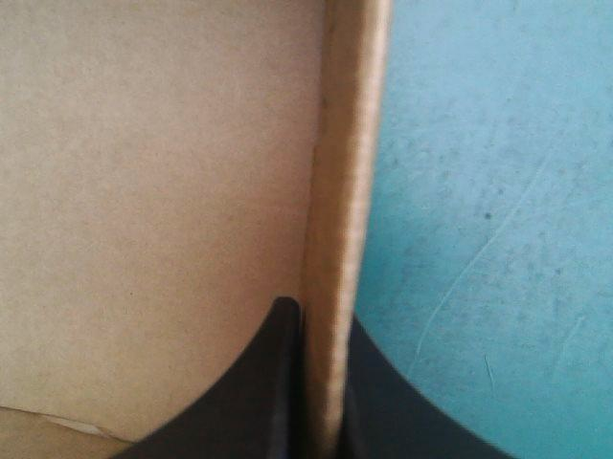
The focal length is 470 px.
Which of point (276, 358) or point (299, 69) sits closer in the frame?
point (276, 358)

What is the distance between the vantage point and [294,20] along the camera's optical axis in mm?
147

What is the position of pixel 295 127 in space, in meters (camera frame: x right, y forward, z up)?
(-0.003, 0.151, 0.025)

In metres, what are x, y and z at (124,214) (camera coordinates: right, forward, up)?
(-0.061, 0.159, -0.003)

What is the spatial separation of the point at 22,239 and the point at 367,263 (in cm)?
11.8

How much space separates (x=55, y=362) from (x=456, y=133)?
0.520 ft

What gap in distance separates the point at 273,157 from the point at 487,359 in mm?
100

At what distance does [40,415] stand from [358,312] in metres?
0.121

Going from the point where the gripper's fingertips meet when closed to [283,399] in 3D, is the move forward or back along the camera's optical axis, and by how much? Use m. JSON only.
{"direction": "back", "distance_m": 0.047}

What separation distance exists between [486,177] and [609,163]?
0.124ft

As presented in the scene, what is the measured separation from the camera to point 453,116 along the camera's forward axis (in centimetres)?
15.2

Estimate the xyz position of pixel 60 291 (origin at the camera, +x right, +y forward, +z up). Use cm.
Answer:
(-8.4, 16.4, -2.9)

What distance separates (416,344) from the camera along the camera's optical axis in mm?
165

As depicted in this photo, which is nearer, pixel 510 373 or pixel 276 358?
pixel 276 358

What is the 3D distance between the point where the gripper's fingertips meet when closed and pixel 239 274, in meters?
0.045

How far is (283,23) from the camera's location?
0.147 metres

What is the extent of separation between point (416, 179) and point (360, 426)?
0.334 feet

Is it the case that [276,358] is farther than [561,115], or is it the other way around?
[561,115]

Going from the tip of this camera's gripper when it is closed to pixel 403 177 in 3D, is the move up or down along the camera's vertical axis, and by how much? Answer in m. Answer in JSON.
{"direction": "up", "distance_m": 0.042}

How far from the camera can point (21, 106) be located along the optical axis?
0.156 metres

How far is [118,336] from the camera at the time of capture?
165 mm

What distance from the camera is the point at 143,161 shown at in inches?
6.14

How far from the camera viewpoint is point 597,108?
0.487ft

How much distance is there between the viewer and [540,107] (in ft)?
0.491

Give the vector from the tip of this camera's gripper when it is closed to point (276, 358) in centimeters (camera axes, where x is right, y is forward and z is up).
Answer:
(-0.7, -3.4, 0.4)
